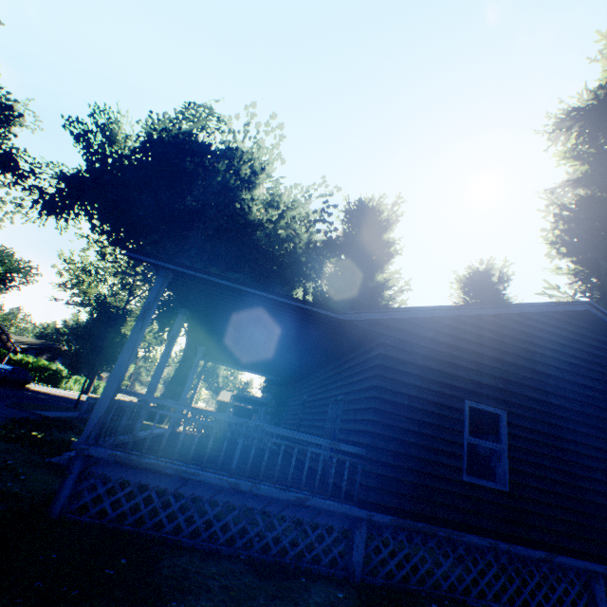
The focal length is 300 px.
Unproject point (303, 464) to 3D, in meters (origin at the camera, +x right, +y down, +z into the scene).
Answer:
(0.02, 5.41, 10.22)

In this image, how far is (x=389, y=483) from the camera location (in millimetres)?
5805

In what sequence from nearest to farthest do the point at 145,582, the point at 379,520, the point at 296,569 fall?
the point at 145,582 < the point at 296,569 < the point at 379,520

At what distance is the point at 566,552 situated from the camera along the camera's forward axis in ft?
19.8

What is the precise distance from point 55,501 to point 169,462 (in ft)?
5.61

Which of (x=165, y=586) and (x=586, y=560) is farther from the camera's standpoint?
(x=586, y=560)

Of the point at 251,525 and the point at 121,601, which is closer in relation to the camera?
the point at 121,601

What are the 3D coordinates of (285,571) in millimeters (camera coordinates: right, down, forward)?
(-277, 4235, 4797)

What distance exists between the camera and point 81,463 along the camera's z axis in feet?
16.3

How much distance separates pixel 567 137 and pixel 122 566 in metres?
26.7

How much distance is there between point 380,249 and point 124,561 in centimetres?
2060

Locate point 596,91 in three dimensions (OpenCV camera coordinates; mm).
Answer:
(15530, -11251, 16109)

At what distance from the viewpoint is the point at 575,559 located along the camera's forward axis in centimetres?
597

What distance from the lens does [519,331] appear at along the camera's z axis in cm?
766

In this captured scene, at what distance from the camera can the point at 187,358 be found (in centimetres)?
3033

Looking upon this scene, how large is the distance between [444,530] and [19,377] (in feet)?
117

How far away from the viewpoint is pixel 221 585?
13.3ft

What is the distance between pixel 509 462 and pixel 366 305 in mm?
13012

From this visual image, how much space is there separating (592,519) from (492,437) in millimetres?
9904

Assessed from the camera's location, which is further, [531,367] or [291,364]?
[291,364]

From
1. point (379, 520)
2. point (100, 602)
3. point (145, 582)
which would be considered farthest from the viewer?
point (379, 520)

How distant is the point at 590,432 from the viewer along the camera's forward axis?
707 centimetres

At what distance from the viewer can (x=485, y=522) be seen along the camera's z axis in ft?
19.4
